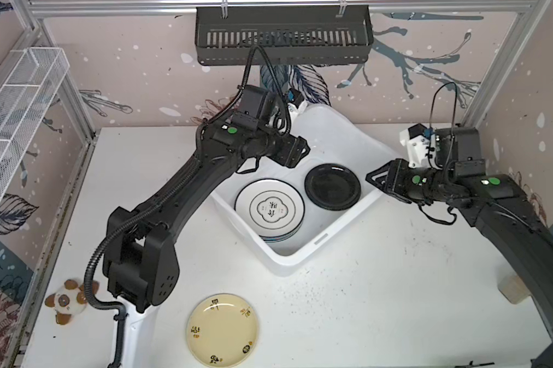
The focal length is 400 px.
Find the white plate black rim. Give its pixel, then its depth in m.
(272, 207), 1.027 m
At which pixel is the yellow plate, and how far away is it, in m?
(222, 332), 0.852 m
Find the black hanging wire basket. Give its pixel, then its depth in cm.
(223, 36), 95.6 cm
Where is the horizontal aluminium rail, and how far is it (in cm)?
(288, 2), 95.7 cm
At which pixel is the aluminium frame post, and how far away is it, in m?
(39, 35), 0.981 m
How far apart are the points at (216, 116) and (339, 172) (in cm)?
49.5
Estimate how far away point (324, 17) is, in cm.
95.4
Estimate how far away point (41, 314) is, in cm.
88.7
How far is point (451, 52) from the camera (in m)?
1.077
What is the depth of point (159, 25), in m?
1.017
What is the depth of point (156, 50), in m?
1.070
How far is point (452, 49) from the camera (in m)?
1.072
